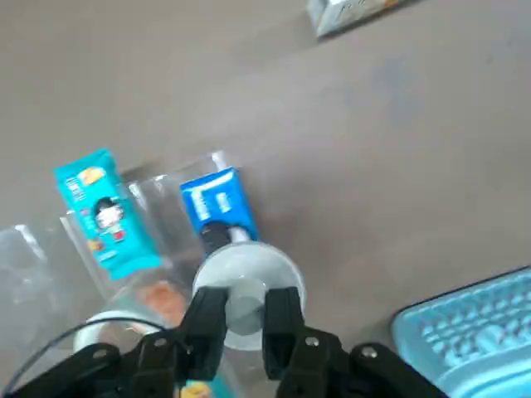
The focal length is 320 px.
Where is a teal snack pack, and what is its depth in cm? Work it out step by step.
Location: (91, 186)
Edge pixels: (78, 160), (133, 272)
Span in pixels = sqrt((133 - 78)**2 + (272 - 160)**2) = 125 px
True span ~ 11.9 cm
Distance from the camera = focal length * true span / span in pixels = 320 * 11.9 / 125 = 30.5 cm
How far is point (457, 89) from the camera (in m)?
0.406
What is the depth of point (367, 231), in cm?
43.2
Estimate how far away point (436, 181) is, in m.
0.422
